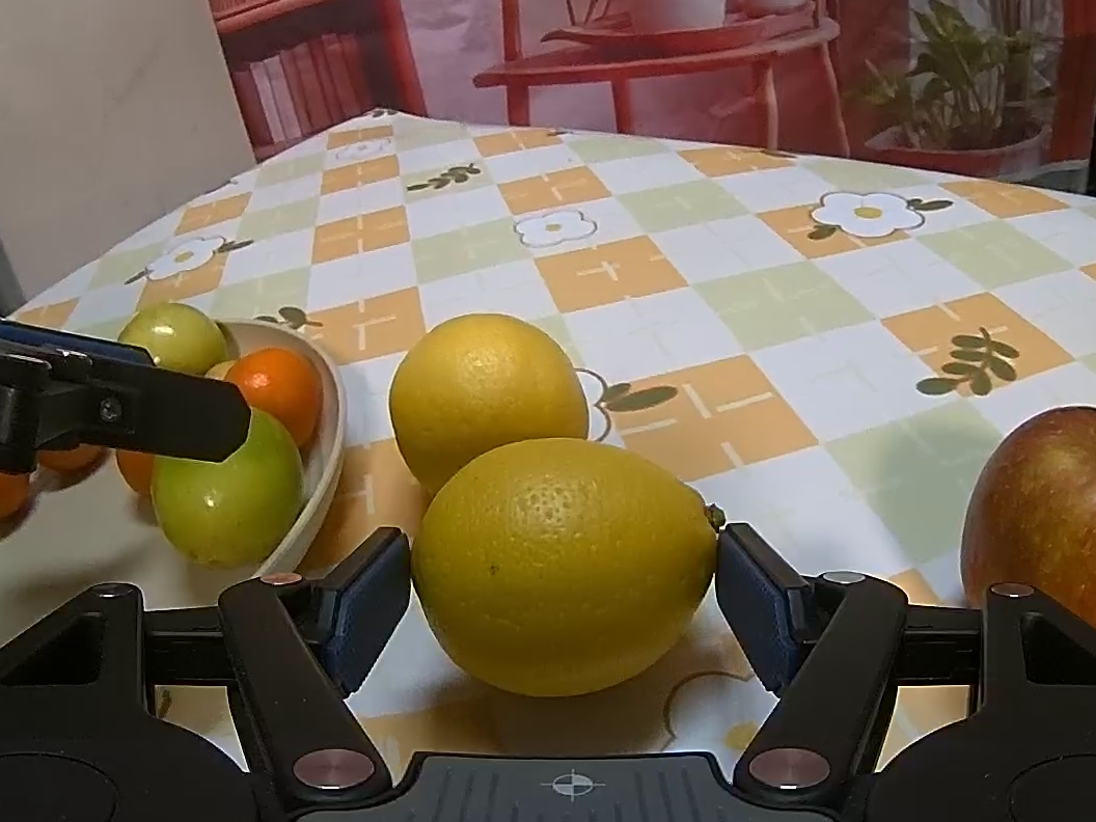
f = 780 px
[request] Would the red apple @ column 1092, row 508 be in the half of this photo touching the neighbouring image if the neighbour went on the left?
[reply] no
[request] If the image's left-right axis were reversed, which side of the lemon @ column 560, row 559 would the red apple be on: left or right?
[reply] left
